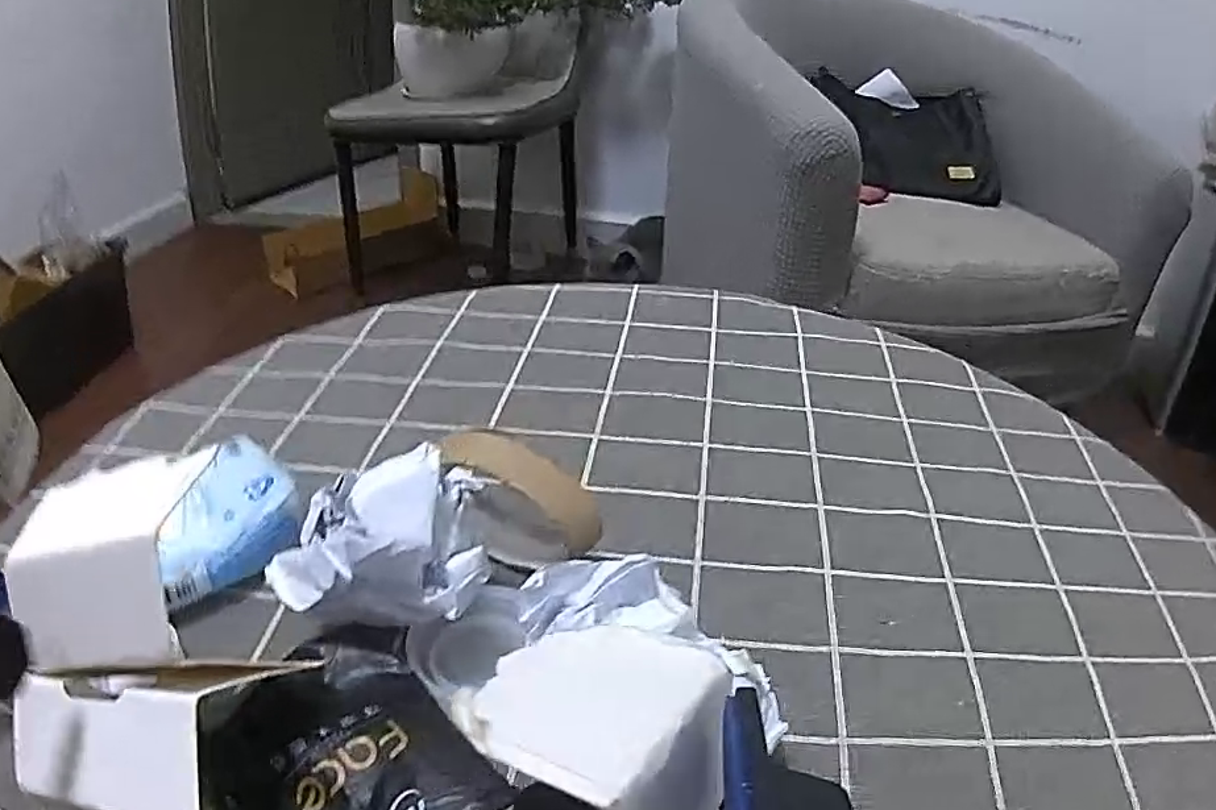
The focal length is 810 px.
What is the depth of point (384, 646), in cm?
18.9
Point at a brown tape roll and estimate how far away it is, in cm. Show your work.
Location: (518, 466)
Endpoints: (460, 432), (599, 539)
Span in the image = sqrt((599 - 460)^2 + (539 - 432)^2) = 175 px
Physical span ≈ 5.3 cm
Depth = focal length * physical span / span in the image = 810 * 5.3 / 175 = 24.5 cm
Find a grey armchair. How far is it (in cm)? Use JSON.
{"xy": [1037, 289], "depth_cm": 97.4}
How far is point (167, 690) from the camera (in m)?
0.13
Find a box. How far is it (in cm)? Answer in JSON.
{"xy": [86, 573], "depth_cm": 13.3}
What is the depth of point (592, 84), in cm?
154.7
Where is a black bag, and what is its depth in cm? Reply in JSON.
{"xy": [934, 145], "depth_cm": 119.7}
